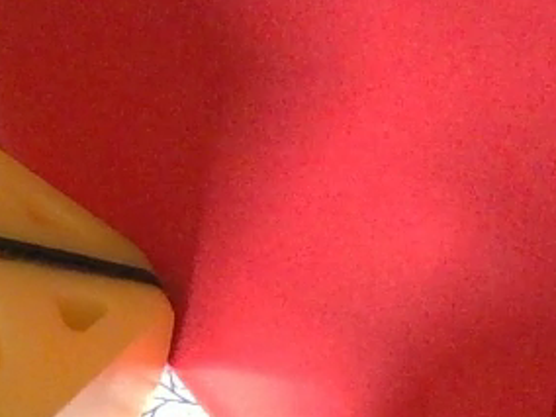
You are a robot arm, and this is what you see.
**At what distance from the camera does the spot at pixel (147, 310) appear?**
8.0 centimeters

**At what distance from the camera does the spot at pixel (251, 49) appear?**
6.9 centimeters

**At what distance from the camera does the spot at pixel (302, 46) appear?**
6.6 centimeters

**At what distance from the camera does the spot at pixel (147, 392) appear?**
8.7 centimeters

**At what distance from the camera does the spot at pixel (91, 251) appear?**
8.2 centimeters

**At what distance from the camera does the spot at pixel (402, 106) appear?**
6.3 centimeters

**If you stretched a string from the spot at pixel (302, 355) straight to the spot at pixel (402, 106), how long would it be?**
2.9 centimeters

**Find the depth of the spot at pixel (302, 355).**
7.9 centimeters

